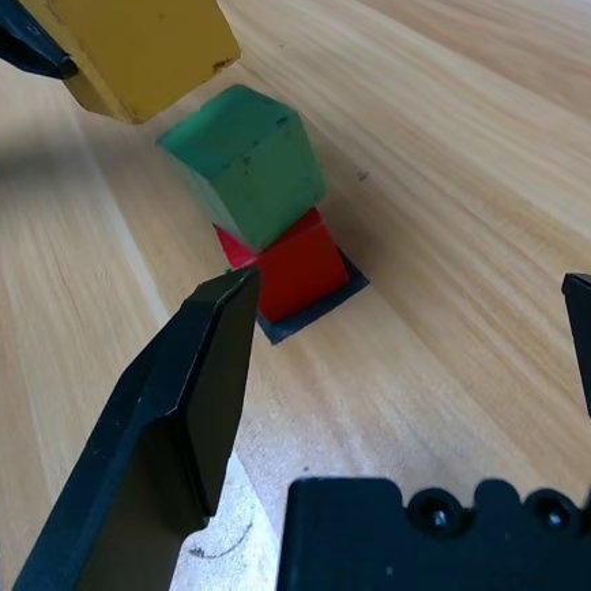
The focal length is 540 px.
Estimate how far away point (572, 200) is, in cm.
23.4
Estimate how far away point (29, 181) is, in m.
0.351
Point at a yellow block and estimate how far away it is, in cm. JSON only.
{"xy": [127, 4], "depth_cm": 13.1}
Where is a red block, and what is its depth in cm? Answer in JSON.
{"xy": [300, 267], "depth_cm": 21.5}
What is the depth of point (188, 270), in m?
0.263
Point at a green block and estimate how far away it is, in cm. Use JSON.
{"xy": [243, 149], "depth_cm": 17.7}
